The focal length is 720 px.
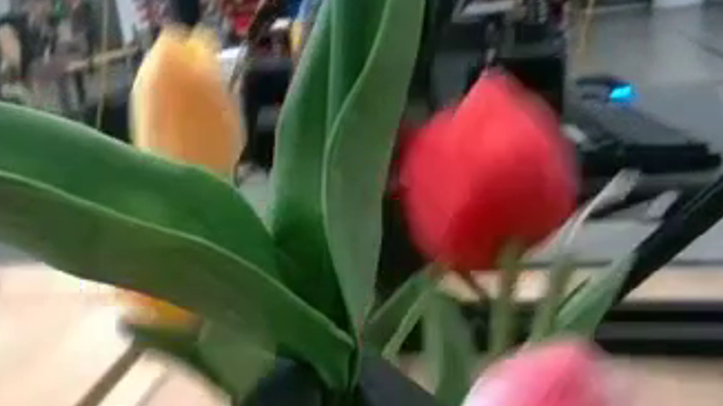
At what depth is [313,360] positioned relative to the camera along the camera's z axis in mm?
97

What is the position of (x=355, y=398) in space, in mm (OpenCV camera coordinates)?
(-1, 24, 87)

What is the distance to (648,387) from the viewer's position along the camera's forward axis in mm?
587

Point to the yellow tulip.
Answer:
(185, 98)

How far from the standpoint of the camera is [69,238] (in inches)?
3.57

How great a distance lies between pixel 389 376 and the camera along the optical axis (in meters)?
0.092

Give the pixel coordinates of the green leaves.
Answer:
[211,225]

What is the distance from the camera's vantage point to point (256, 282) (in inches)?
3.79

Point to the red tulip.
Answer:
(491, 167)

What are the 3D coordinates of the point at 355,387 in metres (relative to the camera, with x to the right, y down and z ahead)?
(-0.001, 0.023, 0.090)

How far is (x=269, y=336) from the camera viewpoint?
0.322 ft

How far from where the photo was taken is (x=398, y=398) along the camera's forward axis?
85mm

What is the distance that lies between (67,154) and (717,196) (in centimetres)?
58.1

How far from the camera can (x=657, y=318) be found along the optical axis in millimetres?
654
